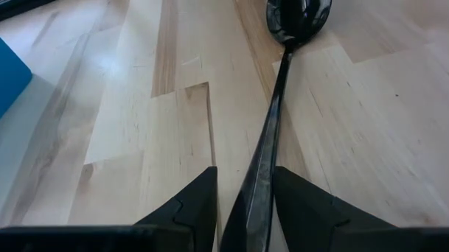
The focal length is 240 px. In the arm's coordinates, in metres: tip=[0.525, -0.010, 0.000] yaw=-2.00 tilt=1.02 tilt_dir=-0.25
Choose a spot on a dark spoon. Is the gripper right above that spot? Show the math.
Dark spoon: at (297, 17)
Where the gripper would land: (247, 177)
Error right in the picture: about 0.041 m
Error up in the picture: about 0.100 m
Picture right, in the arm's axes = (cos(yaw), sin(yaw)) = (cos(-2.00), sin(-2.00)) = (-0.416, -0.909)
Picture up, in the arm's axes = (-sin(yaw), cos(yaw)) = (0.909, -0.416)
Move = error right * picture right + error up * picture up = 0.041 * (-0.416, -0.909) + 0.100 * (0.909, -0.416) = (0.074, -0.079) m
Target = tip + move = (0.525, -0.010) + (0.074, -0.079) = (0.599, -0.089) m
Distance to move = sqrt(0.074^2 + (-0.079)^2) = 0.108 m
Lined up (within 0.02 m)? 0.108 >= 0.02, so no
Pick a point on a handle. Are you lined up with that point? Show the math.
Handle: at (246, 235)
Where the gripper would land: (247, 177)
Error right in the picture: about -0.002 m
Error up in the picture: about -0.025 m
Picture right, in the arm's axes = (cos(yaw), sin(yaw)) = (cos(-2.00), sin(-2.00)) = (-0.416, -0.909)
Picture up, in the arm's axes = (-sin(yaw), cos(yaw)) = (0.909, -0.416)
Move = error right * picture right + error up * picture up = -0.002 * (-0.416, -0.909) + (-0.025) * (0.909, -0.416) = (-0.022, 0.012) m
Target = tip + move = (0.525, -0.010) + (-0.022, 0.012) = (0.503, 0.002) m
Distance to move = sqrt((-0.022)^2 + 0.012^2) = 0.025 m
Lined up (within 0.02 m)? 0.025 >= 0.02, so no
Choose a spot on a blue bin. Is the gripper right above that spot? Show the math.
Blue bin: at (9, 73)
Where the gripper would land: (247, 177)
Error right in the picture: about -0.211 m
Error up in the picture: about 0.124 m
Picture right, in the arm's axes = (cos(yaw), sin(yaw)) = (cos(-2.00), sin(-2.00)) = (-0.416, -0.909)
Picture up, in the arm's axes = (-sin(yaw), cos(yaw)) = (0.909, -0.416)
Move = error right * picture right + error up * picture up = -0.211 * (-0.416, -0.909) + 0.124 * (0.909, -0.416) = (0.200, 0.140) m
Target = tip + move = (0.525, -0.010) + (0.200, 0.140) = (0.725, 0.130) m
Distance to move = sqrt(0.200^2 + 0.140^2) = 0.244 m
Lined up (within 0.02 m)? 0.244 >= 0.02, so no
